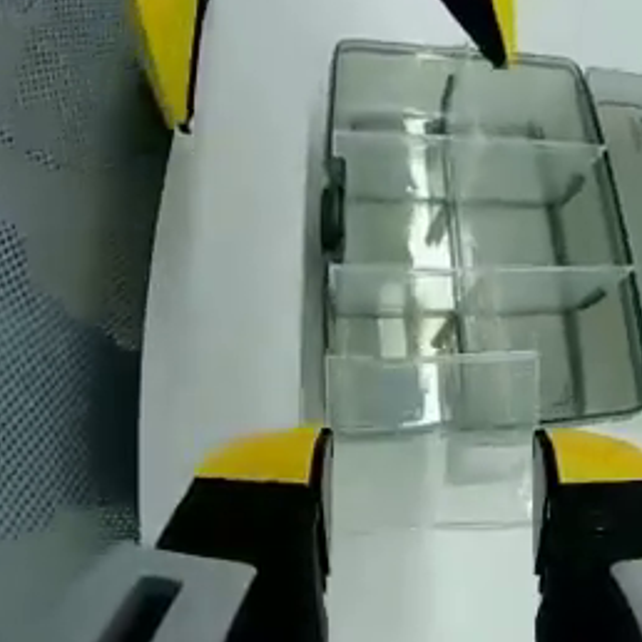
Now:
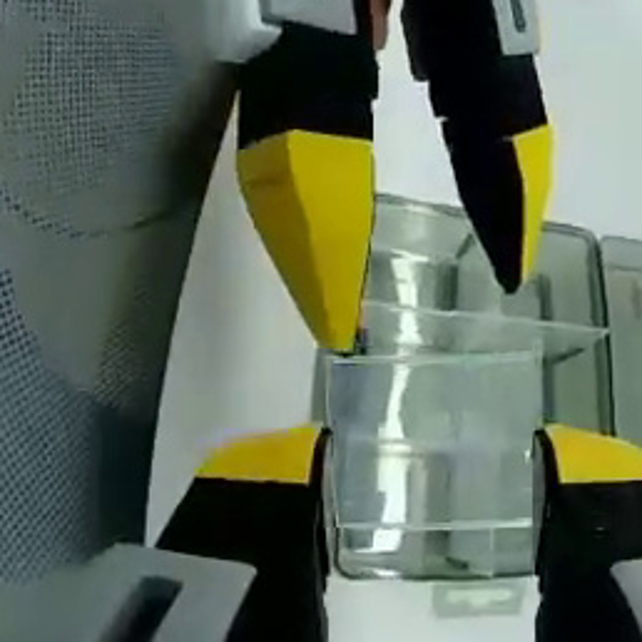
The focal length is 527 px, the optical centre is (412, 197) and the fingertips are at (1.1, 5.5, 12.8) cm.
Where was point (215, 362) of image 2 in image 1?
[197, 270]
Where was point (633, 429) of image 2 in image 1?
out of view
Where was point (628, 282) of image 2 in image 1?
[624, 117]
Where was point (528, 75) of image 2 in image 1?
out of view
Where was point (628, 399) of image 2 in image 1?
out of view
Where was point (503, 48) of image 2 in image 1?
out of view
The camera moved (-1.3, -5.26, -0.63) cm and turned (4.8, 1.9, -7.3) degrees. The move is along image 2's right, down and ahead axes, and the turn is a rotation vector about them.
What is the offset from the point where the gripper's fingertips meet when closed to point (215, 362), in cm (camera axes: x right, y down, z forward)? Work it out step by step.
In image 1: (197, 270)
Lens distortion: too large to triangulate
Depth by eye ≈ 22.3 cm
Right of the camera ≈ -9.1 cm
Down from the camera ≈ 7.6 cm
From the fingertips = (right, down, depth) - fingertips = (-9.1, 7.6, 22.3) - (1.1, 5.5, 12.8) = (-10.2, 2.1, 9.5) cm
Between the fingers? no
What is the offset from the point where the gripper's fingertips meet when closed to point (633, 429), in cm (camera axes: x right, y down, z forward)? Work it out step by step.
In image 1: out of view, so can't triangulate
Depth by eye ≈ 23.9 cm
Right of the camera ≈ 11.6 cm
Down from the camera ≈ 12.1 cm
From the fingertips = (right, down, depth) - fingertips = (11.6, 12.1, 23.9) - (1.1, 5.5, 12.8) = (10.5, 6.6, 11.1) cm
Between the fingers? no
